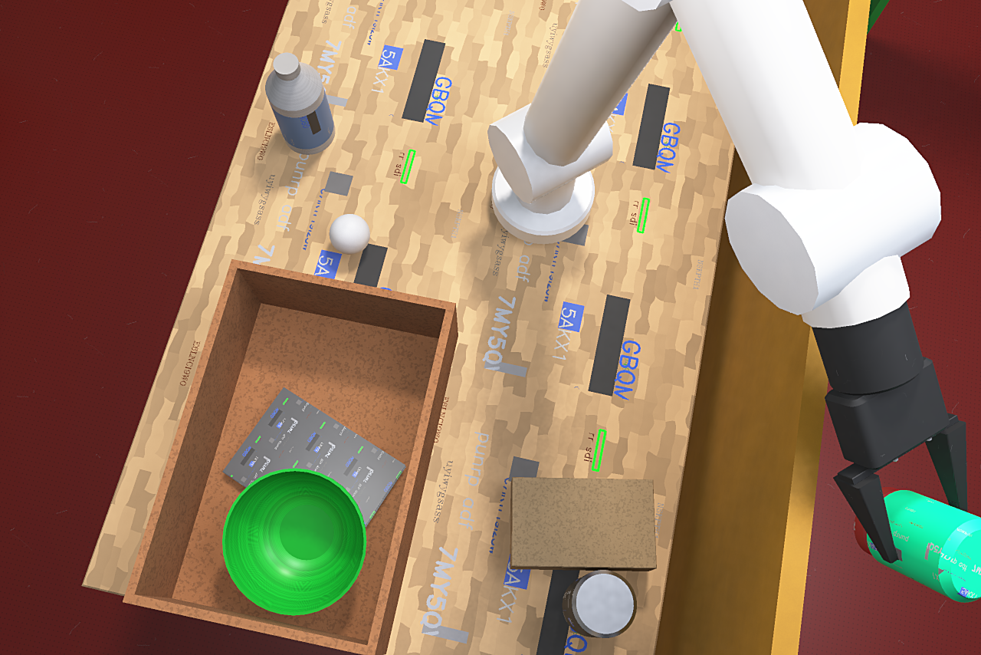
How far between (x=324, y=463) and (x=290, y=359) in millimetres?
140

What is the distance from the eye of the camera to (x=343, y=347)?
1.122 meters

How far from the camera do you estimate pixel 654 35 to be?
2.274ft

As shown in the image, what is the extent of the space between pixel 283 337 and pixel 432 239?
0.740ft

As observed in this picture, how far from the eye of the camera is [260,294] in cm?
110.7

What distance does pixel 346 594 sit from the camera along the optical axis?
3.381ft

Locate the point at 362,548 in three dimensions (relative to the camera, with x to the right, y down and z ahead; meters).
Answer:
(-0.139, 0.240, 0.988)

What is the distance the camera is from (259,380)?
110.8 cm

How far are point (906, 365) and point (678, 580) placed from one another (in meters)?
0.525

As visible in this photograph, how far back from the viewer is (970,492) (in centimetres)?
171.1

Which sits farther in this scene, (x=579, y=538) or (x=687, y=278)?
(x=687, y=278)

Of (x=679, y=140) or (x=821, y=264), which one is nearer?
(x=821, y=264)

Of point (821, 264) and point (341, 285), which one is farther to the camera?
point (341, 285)

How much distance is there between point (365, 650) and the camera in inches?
35.51

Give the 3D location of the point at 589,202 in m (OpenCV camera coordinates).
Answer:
(0.126, -0.159, 1.153)

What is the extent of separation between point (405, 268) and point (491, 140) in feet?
0.671

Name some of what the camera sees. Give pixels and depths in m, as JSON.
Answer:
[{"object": "box", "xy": [582, 524], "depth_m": 1.007}, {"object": "book", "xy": [316, 449], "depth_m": 1.071}]

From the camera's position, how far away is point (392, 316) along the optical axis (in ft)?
3.544
